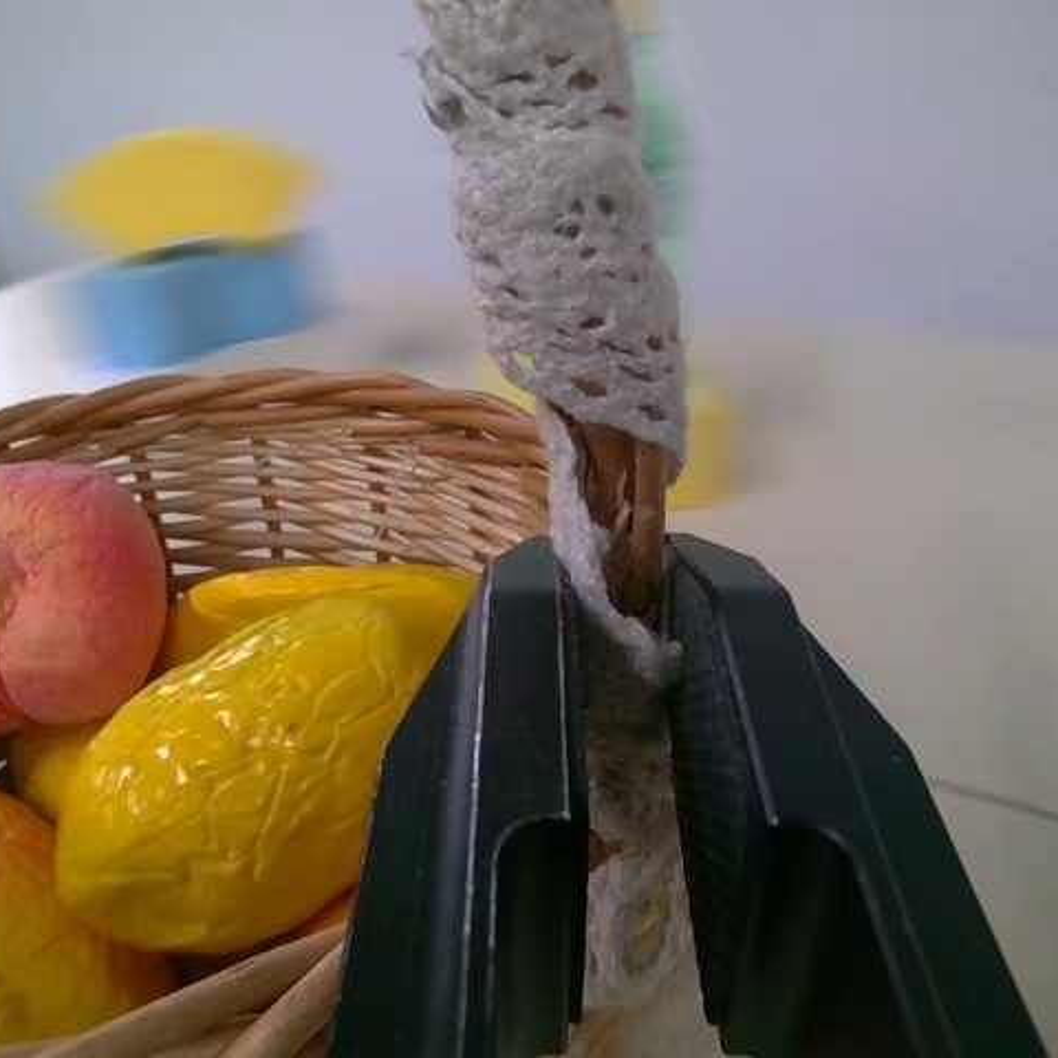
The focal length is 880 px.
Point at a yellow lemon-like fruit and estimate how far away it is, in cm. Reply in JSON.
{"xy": [214, 816], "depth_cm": 13.8}
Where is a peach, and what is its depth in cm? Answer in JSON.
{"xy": [14, 611], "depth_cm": 18.0}
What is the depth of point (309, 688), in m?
0.151
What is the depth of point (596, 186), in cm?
7.8
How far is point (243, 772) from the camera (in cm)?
14.1
